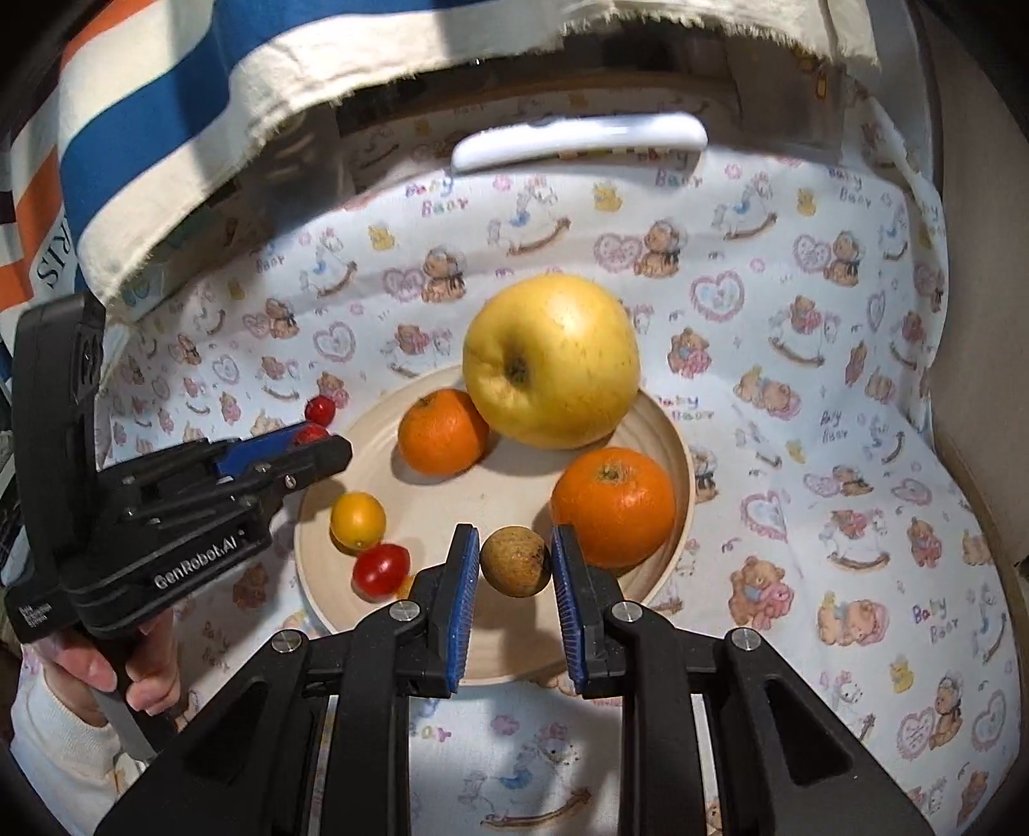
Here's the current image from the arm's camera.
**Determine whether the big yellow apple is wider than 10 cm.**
no

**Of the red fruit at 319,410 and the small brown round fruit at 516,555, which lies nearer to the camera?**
the small brown round fruit

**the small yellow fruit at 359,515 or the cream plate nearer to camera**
the cream plate

